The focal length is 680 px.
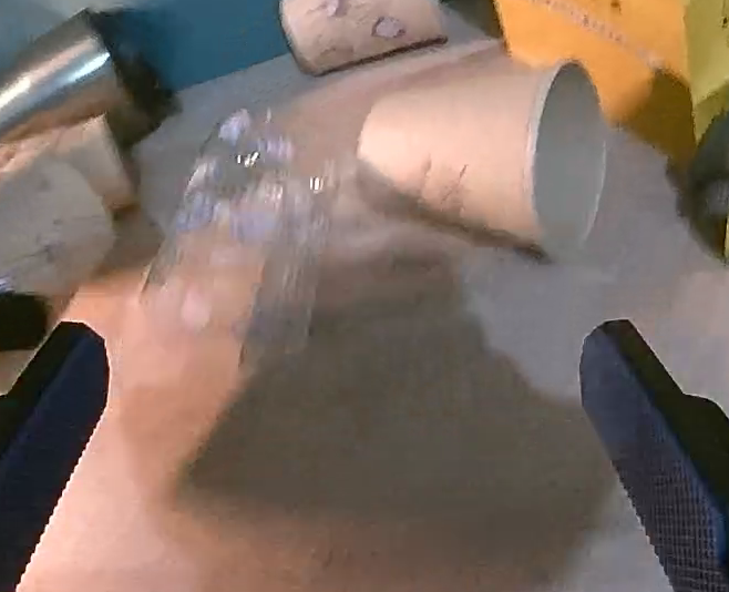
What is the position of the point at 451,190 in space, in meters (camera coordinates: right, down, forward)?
(0.033, -0.039, 0.253)

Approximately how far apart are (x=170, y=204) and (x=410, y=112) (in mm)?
167

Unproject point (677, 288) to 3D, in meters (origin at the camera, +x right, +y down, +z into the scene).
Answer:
(0.116, 0.002, 0.237)

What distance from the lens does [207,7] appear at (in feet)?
1.355

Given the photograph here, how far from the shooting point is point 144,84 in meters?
0.386

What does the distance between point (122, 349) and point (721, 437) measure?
0.273 m

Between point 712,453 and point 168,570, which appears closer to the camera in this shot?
point 712,453

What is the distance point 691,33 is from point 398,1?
0.616 ft

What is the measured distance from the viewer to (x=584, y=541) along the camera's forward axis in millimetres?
194

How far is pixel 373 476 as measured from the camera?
0.232 meters

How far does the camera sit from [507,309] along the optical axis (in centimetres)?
25.9

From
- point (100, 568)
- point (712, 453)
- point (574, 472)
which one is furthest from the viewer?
point (100, 568)

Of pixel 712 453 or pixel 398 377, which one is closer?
pixel 712 453

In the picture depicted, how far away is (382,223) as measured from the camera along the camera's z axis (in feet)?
1.013

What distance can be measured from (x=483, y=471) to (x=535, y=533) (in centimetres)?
2.9

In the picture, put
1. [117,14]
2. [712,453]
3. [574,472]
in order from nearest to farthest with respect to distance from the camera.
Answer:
[712,453] < [574,472] < [117,14]

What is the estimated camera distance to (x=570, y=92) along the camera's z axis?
238 millimetres

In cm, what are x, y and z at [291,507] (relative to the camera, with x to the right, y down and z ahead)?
(-2.4, 7.5, 23.2)

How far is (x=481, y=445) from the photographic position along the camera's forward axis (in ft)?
0.744

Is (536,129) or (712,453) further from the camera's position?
(536,129)

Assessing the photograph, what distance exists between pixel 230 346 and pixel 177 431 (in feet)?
0.146

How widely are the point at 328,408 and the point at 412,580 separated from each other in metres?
0.076

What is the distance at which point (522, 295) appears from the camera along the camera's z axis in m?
0.261
